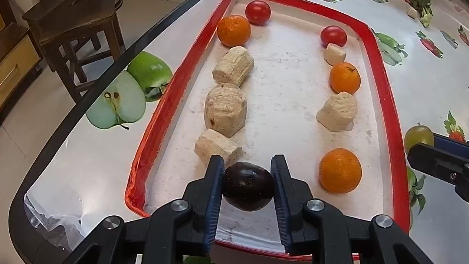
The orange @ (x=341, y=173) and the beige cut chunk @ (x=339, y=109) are 5.8 cm apart.
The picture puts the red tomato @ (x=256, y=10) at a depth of 26.5 cm.
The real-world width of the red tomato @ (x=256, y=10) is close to 3.2 cm.
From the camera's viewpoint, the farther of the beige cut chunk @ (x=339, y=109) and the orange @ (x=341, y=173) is the beige cut chunk.
